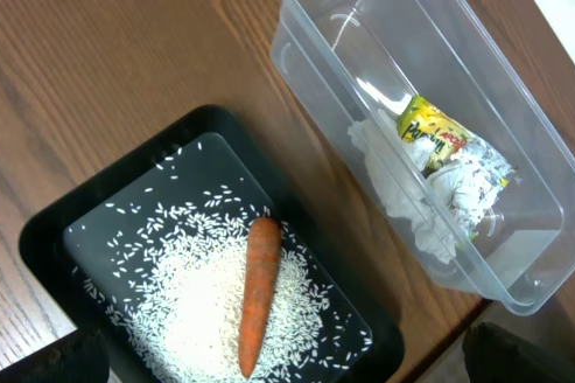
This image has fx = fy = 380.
how far the black tray @ <62, 246> from gripper fingers
I need it in centimetres. -> 27
How far does the hand have to reach forward to get level with the carrot @ <264, 238>? I need it in centimetres. -> 20
You're trying to reach the carrot @ <264, 238>. Move left or right? -> left
